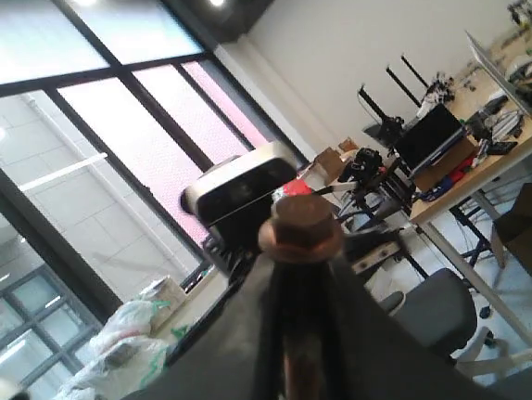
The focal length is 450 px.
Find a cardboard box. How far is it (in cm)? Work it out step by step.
Position in the image: (429, 176)
Endpoints: (417, 186), (473, 142)
Span in the image = sqrt((473 - 417)^2 + (186 - 142)^2) = 71 px
Actual span: about 29.1 cm
Distance = focal length * actual span / span in the image = 450 * 29.1 / 71 = 184.4 cm
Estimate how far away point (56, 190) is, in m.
2.744
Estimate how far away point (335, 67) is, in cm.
487.9
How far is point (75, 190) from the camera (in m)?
2.839
